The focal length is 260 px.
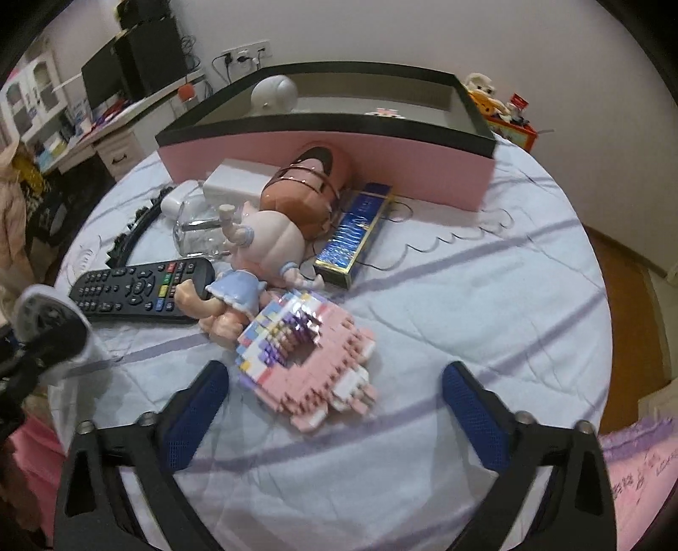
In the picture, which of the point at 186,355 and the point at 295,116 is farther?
the point at 295,116

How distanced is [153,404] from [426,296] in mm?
160

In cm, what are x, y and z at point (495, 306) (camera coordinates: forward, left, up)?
(12.5, -8.9, -0.9)

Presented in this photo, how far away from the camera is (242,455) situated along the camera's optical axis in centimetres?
9.5

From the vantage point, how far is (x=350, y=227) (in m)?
0.14

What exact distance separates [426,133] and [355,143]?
0.151ft

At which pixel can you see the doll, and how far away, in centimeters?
(250, 271), 12.7 centimeters

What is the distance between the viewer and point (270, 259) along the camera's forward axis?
0.12m

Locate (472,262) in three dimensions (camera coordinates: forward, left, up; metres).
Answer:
(0.141, -0.083, 0.017)

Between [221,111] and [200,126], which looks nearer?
[200,126]

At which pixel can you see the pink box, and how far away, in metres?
(381, 156), 0.153 metres

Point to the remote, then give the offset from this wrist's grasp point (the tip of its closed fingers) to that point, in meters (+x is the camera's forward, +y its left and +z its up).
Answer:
[140, 288], offset (0.005, 0.126, 0.038)

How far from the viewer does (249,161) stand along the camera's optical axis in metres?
0.18

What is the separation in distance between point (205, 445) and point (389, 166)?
19.4 cm

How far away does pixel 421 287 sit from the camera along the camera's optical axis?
13.5 cm

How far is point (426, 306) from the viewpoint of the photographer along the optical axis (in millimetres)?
128

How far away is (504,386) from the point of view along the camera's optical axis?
10.2 centimetres

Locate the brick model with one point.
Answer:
(309, 352)

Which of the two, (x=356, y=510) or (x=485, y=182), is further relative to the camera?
(x=485, y=182)

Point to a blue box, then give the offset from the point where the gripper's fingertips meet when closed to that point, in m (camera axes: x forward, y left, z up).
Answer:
[354, 233], offset (0.012, -0.010, 0.068)

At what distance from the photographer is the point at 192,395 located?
8.0 cm

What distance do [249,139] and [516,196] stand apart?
0.22 metres
